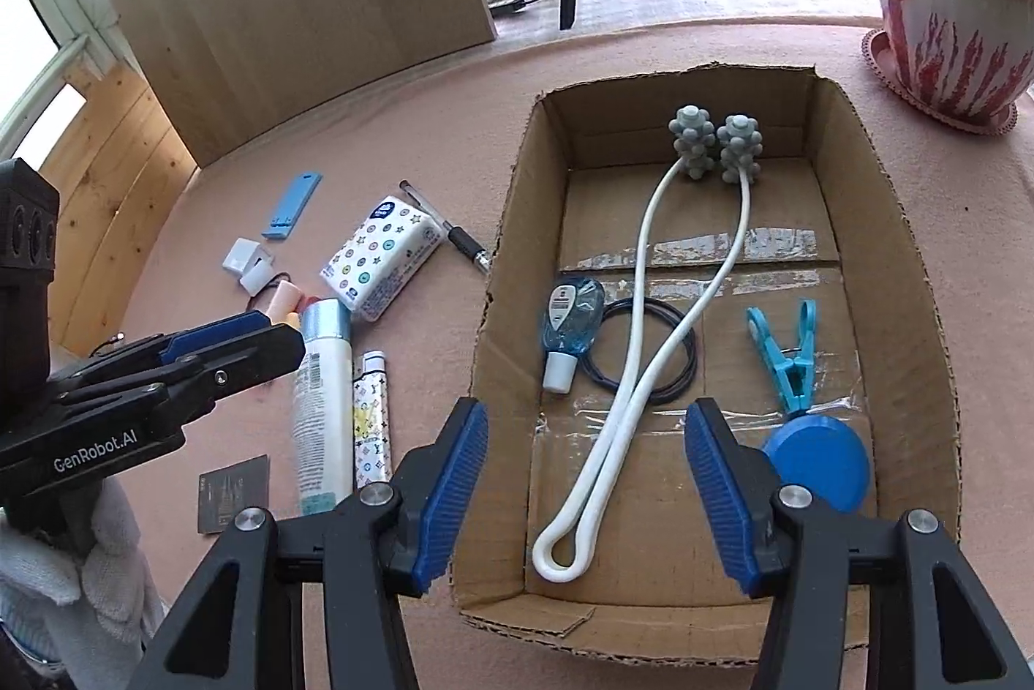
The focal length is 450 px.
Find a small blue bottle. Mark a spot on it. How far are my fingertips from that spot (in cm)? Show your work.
Where the fingertips would meet: at (588, 414), depth ~ 12.9 cm
Small blue bottle: at (572, 323), depth ~ 20.8 cm
Ahead = object depth - fingertip depth = 20.8 - 12.9 = 7.9 cm
Right of the fingertips ~ -0.7 cm
Down from the fingertips ~ -2.1 cm
Total distance = sqrt(ahead**2 + right**2 + down**2) = sqrt(7.9**2 + (-0.7)**2 + (-2.1)**2) = 8.2 cm
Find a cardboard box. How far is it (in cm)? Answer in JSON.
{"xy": [828, 224], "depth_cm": 22.1}
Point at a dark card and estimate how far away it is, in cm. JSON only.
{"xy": [235, 488], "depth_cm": 22.5}
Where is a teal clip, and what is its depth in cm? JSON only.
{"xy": [791, 376], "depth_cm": 18.2}
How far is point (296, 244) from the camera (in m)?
0.33
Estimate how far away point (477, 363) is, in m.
0.16
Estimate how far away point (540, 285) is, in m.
0.22
